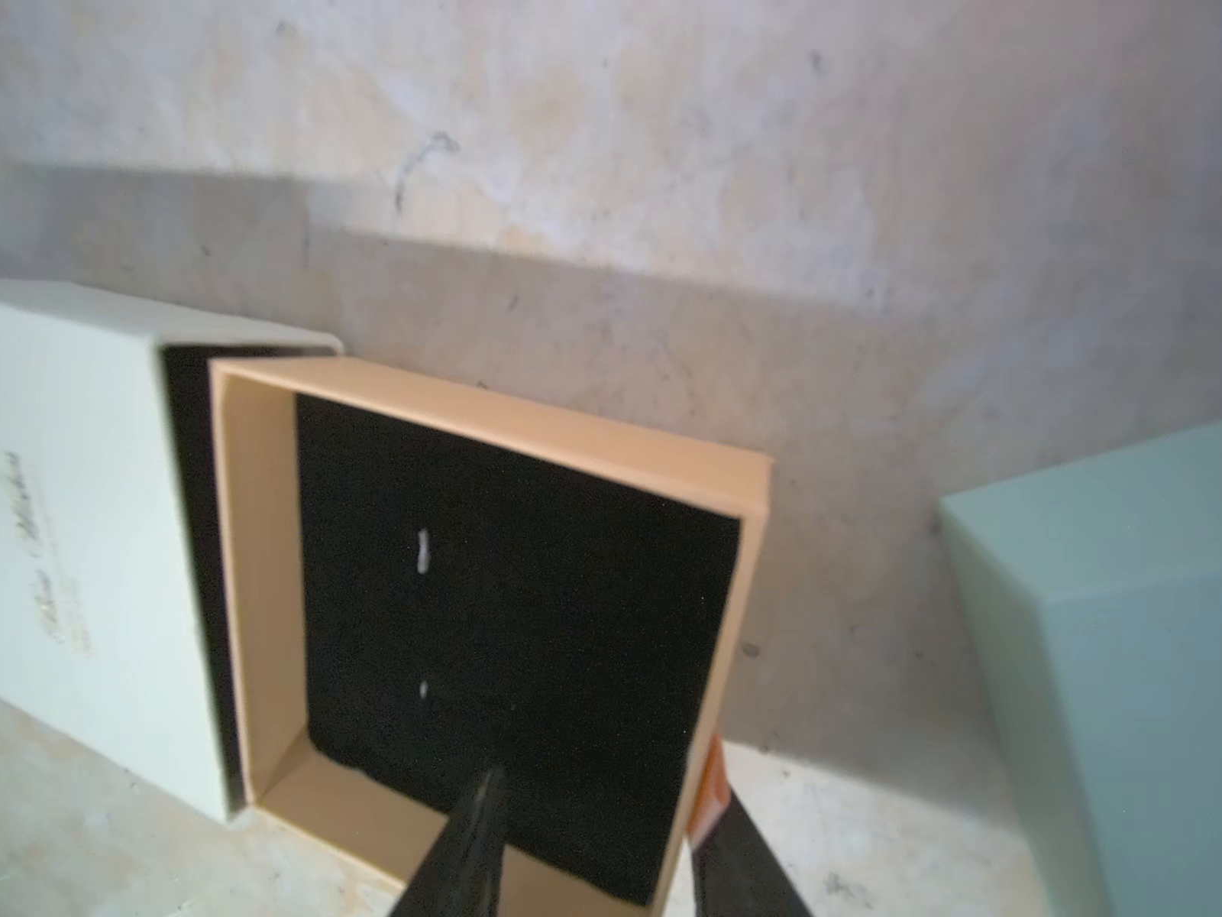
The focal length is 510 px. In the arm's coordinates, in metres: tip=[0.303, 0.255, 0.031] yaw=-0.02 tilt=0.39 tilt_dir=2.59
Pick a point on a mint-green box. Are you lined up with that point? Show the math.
Mint-green box: pixel (1183, 636)
Spot straight below the gripper: (631, 713)
Error right in the image ≈ 0.063 m
Error up in the image ≈ 0.049 m
Image right, in the arm's axes = (cos(yaw), sin(yaw)) = (cos(-0.02), sin(-0.02)) = (1.000, -0.020)
Image up, in the arm's axes = (-sin(yaw), cos(yaw)) = (0.020, 1.000)
Move = error right · image right + error up · image up = 0.063 · (1.000, -0.020) + 0.049 · (0.020, 1.000) = (0.064, 0.048) m
Goal = tip + move = (0.303, 0.255) + (0.064, 0.048) = (0.367, 0.303) m
Distance to move = √(0.064² + 0.048²) = 0.080 m
Lined up (within 0.02 m)? 0.080 ≥ 0.02, so no
